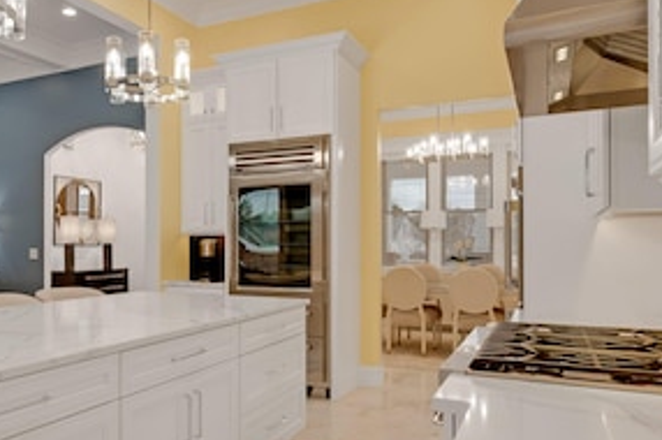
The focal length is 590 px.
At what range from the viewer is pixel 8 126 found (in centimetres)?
669

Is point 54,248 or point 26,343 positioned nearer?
point 26,343

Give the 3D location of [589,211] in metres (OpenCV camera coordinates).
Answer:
(1.04, -0.02, 2.80)

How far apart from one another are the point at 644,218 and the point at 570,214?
0.30 metres

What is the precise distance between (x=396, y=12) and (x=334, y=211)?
1738mm

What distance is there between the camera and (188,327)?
229 centimetres

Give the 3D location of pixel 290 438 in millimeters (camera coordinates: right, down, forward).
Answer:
(-262, 1268, 3353)

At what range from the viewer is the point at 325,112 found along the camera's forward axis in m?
4.69

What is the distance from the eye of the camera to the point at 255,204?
483cm

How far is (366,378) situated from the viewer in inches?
200

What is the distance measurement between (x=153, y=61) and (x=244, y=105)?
2.03 metres

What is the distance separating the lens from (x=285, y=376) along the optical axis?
331 centimetres

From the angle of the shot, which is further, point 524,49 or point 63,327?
point 63,327

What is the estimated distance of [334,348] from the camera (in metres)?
4.63

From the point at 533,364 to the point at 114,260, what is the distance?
8.88m

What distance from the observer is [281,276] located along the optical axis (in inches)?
187

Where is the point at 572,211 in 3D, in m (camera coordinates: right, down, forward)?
(1.02, -0.02, 2.90)

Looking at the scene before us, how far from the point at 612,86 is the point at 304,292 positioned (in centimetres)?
315

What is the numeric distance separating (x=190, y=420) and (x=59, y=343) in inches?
28.9

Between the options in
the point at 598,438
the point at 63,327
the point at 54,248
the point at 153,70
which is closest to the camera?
the point at 598,438

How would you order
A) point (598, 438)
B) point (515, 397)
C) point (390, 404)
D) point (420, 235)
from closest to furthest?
1. point (598, 438)
2. point (515, 397)
3. point (390, 404)
4. point (420, 235)

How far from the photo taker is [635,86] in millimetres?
1798
